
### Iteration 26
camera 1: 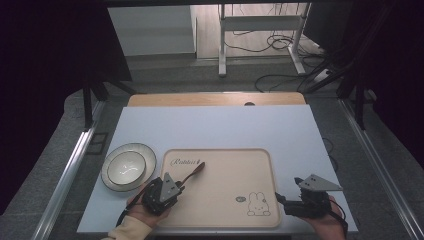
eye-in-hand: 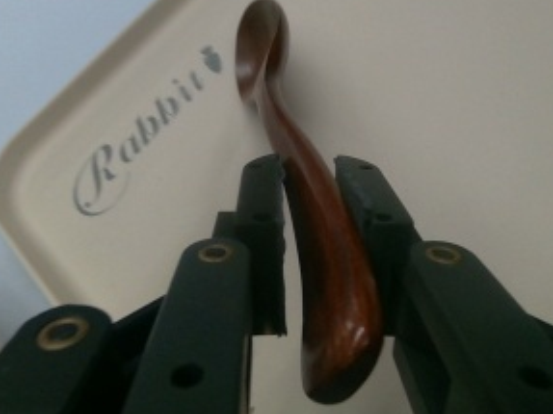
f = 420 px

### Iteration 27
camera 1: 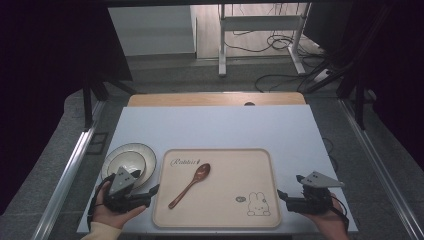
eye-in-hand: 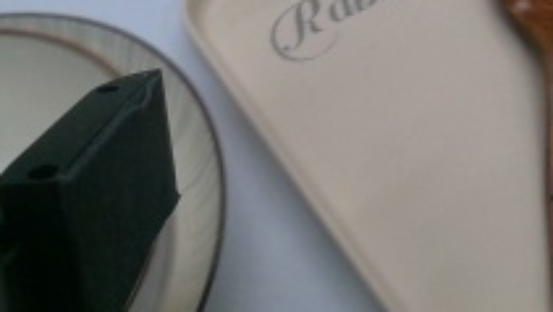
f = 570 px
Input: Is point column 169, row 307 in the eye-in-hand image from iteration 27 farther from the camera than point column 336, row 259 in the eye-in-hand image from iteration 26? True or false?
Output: True
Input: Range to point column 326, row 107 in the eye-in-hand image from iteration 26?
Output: 18.1 centimeters
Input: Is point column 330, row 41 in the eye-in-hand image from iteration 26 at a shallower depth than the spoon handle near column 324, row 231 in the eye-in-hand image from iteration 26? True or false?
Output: False
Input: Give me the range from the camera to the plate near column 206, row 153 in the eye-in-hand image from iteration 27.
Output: 18.3 centimeters
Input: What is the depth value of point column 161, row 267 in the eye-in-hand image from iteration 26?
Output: 17.0 centimeters
